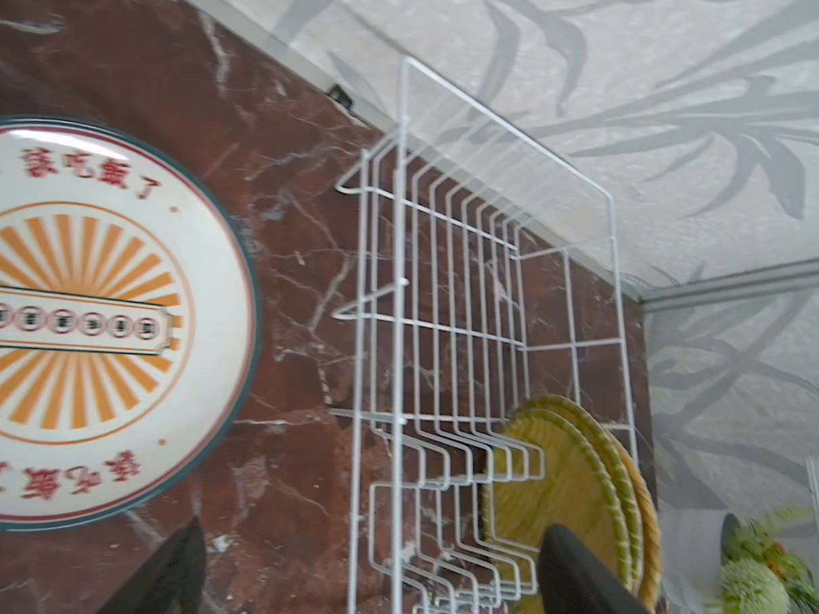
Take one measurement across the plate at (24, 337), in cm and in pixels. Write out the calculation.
Actual span ≈ 19.2 cm
Edge pixels: (23, 118), (23, 529)
Apparent span = 529 - 118 = 411 px
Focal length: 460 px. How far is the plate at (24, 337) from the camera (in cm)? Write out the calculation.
Distance from the camera = focal length * actual span / apparent span = 460 * 19.2 / 411 = 21.5 cm
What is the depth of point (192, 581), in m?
0.09
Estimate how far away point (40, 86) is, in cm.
28.2
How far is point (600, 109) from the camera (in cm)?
48.2
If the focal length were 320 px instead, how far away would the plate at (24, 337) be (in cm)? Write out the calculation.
Distance from the camera = focal length * actual span / apparent span = 320 * 19.2 / 411 = 14.9 cm
